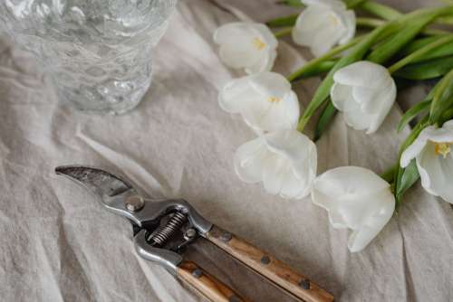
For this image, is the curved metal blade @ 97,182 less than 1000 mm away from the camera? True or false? True
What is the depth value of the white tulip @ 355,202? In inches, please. 19.9 in
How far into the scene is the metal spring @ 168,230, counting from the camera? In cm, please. 51.4 cm
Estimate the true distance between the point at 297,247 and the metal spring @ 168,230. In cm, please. 8.1 cm
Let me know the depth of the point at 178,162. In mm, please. 573 mm
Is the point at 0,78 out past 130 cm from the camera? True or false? False
